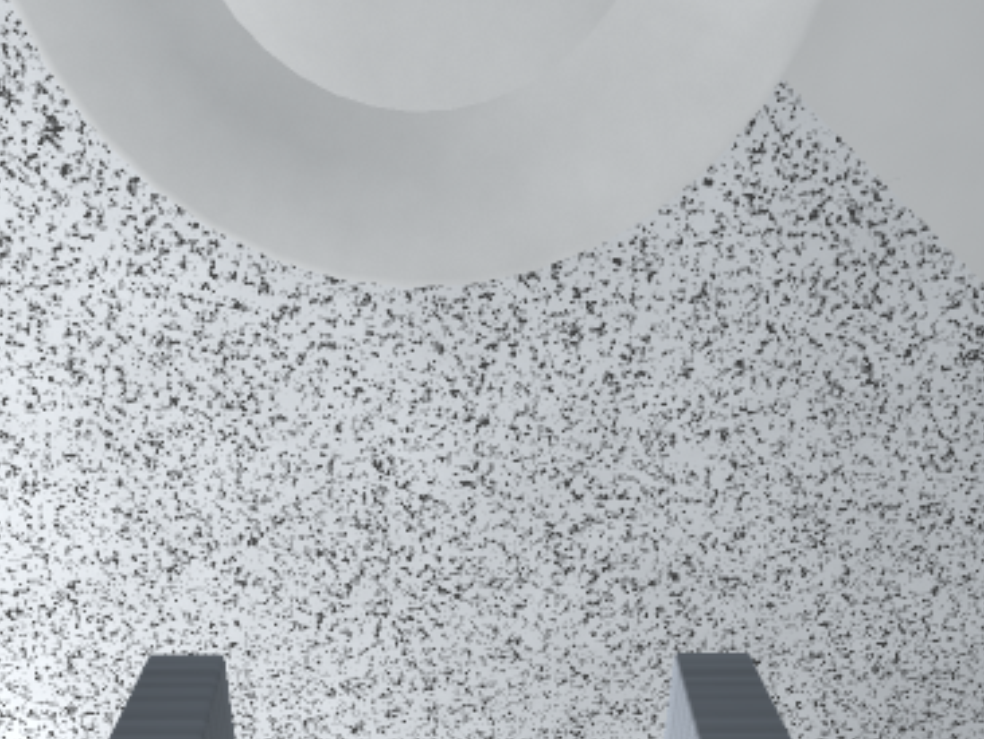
For the fingers to point straight at the plate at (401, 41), how much horizontal and vertical travel is needed? (in cm) No need to be exact.
Answer:
left by 2, then up by 3
Is the point at (130, 568) less than 20 cm from the gripper's fingertips? True or false?
Answer:
False.
how far is the point at (194, 603) off the gripper centerline, left or right? (in cm) No need to be exact.
Answer:
left by 11
how far from the point at (377, 528) are the gripper tips right now
(in cm) No need to be exact. Leave out the unit.
Answer:
35
